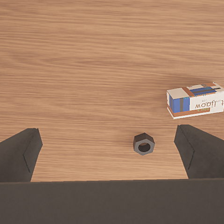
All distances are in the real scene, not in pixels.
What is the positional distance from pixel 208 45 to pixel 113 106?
0.150 metres

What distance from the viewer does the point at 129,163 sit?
334 mm

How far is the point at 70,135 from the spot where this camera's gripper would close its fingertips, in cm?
20.4

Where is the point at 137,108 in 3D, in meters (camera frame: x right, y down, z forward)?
(0.039, -0.005, 0.275)

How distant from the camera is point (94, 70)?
245 millimetres

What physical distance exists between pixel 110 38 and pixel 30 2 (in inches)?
4.08

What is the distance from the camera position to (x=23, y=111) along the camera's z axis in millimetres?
276

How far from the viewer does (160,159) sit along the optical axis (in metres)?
0.330

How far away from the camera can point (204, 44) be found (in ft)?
0.754

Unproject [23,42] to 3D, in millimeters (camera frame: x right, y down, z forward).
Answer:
(-117, -92, 224)

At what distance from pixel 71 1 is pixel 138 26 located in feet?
0.280

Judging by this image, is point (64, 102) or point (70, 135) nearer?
point (64, 102)

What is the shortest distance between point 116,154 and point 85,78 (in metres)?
0.154

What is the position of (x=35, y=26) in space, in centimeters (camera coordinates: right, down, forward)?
(-9.6, -10.8, 21.6)

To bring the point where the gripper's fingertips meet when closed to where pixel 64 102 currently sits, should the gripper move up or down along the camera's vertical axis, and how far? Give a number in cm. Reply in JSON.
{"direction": "up", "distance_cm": 2.9}

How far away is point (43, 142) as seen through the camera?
0.308 m

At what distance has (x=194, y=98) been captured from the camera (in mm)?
232

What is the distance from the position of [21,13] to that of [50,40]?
0.145 feet

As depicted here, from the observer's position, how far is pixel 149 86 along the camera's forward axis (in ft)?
0.843

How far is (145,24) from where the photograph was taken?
0.217 m

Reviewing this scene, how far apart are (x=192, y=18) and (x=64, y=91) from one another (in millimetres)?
193
